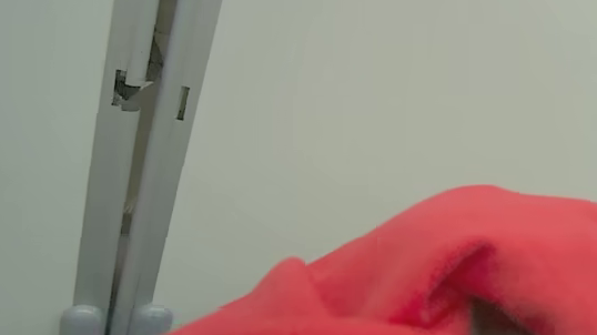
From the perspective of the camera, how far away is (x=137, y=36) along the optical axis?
1.872 ft

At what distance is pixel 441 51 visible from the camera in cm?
64.1

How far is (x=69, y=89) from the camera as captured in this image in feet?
1.896

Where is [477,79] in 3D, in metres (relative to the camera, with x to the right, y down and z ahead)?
(0.224, -0.113, 0.668)

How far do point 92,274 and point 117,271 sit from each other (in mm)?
25

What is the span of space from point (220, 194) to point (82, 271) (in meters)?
0.165

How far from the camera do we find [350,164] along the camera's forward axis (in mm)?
683

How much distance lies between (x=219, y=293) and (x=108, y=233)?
149 millimetres

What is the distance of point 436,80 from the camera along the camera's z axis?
2.152ft

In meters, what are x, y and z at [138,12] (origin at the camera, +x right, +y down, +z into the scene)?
(-0.139, -0.140, 0.562)

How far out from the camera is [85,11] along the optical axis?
55.2 centimetres

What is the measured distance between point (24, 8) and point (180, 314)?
0.368m

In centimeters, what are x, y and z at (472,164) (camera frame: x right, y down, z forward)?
(23.7, -0.5, 72.7)

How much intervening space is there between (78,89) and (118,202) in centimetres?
12.5

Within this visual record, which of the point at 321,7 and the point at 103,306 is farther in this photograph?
the point at 103,306

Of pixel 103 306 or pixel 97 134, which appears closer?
pixel 97 134

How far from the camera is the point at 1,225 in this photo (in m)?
0.618

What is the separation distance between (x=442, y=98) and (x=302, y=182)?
20.1 centimetres

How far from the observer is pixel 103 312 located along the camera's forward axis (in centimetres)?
67.7

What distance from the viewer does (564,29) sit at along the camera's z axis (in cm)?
66.5
